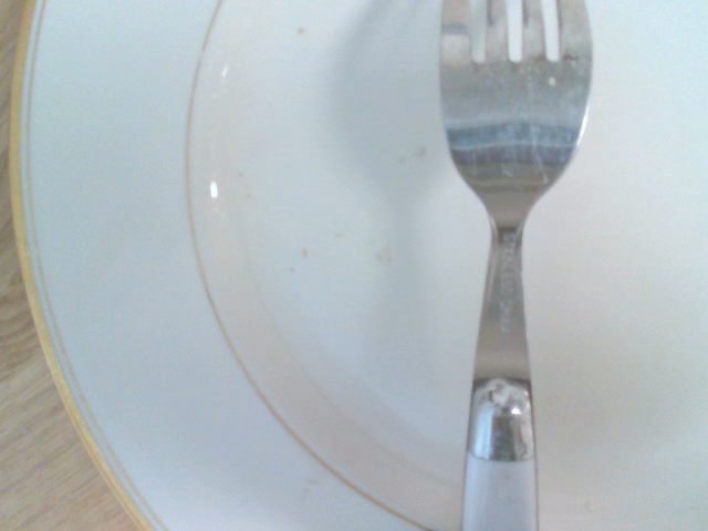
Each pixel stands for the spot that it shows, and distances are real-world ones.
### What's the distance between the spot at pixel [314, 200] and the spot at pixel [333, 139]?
My estimate is 0.016 m.

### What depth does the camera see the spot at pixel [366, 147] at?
Close to 0.169 m.

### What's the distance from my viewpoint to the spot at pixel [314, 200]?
The spot at pixel [314, 200] sits about 0.171 m away.

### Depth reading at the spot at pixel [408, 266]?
The camera is 0.171 m from the spot at pixel [408, 266].

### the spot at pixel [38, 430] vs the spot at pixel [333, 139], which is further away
The farther one is the spot at pixel [38, 430].

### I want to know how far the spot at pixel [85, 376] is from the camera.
About 0.156 m from the camera.

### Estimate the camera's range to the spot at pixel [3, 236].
The camera is 0.193 m from the spot at pixel [3, 236].

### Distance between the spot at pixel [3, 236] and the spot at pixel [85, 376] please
Looks like 0.063 m.

